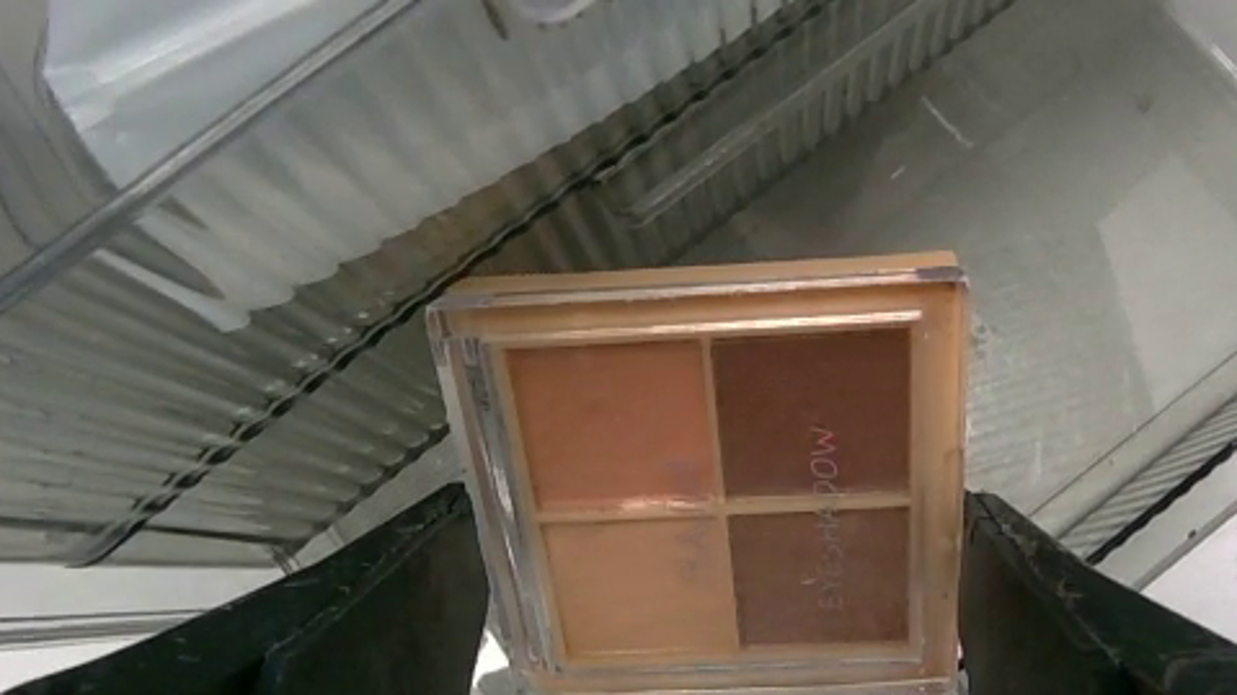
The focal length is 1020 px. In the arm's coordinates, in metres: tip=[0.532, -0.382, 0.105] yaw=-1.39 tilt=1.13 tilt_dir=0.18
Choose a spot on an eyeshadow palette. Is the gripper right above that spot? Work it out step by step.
Eyeshadow palette: pixel (711, 453)
Spot straight below the gripper: (721, 514)
Offset right in the image ≈ -0.001 m
Offset up in the image ≈ 0.005 m
Image right, in the arm's axes = (cos(yaw), sin(yaw)) = (cos(-1.39), sin(-1.39)) = (0.180, -0.984)
Image up, in the arm's axes = (-sin(yaw), cos(yaw)) = (0.984, 0.180)
Move = offset right · image right + offset up · image up = -0.001 · (0.180, -0.984) + 0.005 · (0.984, 0.180) = (0.005, 0.002) m
Target = tip + move = (0.532, -0.382) + (0.005, 0.002) = (0.537, -0.380) m
Distance to move = √(0.005² + 0.002²) = 0.005 m
Lined up (within 0.02 m)? 0.005 < 0.02, so yes
